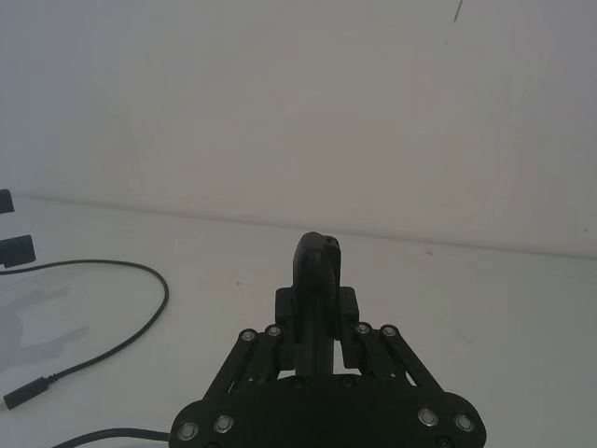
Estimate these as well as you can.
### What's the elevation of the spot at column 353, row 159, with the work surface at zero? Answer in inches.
4.5 inches

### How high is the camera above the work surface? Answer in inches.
10.4 inches

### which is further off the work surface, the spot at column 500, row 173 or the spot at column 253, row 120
the spot at column 253, row 120

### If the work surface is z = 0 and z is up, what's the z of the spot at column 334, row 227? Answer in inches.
0.0 inches

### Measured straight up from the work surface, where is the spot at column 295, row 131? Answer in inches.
5.9 inches

